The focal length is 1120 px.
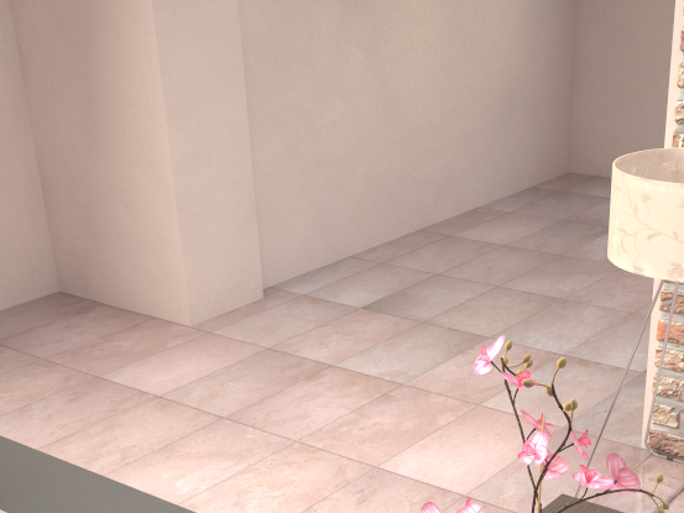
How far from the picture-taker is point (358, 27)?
4.77 meters

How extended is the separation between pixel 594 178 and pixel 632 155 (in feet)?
11.7

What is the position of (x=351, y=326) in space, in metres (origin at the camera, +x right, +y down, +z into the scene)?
(0.04, 0.26, 4.07)

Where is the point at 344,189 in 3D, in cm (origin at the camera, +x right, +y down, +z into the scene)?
(1, -27, 484)

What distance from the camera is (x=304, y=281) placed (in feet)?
15.1

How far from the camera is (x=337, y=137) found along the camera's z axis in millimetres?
4762

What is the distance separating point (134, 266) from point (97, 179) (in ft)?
1.10

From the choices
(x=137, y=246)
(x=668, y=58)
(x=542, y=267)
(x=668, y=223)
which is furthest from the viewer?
(x=668, y=58)

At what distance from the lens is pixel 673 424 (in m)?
2.93

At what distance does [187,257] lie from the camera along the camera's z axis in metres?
4.10

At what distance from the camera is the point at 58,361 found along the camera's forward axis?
3.87m

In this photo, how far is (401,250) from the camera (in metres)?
4.99

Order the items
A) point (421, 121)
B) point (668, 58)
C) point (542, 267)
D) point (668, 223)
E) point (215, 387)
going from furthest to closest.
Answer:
point (668, 58) > point (421, 121) > point (542, 267) > point (215, 387) > point (668, 223)

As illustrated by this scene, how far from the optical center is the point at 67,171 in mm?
4381

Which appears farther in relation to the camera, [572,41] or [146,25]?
[572,41]

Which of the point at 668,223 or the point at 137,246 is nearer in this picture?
the point at 668,223

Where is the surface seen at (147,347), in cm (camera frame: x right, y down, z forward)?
(-67, 32, 396)

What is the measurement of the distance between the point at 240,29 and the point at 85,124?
2.13 feet

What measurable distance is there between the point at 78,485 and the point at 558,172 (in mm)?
4250

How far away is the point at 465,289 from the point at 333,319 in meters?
0.59

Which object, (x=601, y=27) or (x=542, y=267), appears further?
(x=601, y=27)

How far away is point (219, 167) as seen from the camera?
4.17 metres

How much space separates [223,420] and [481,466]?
2.70ft
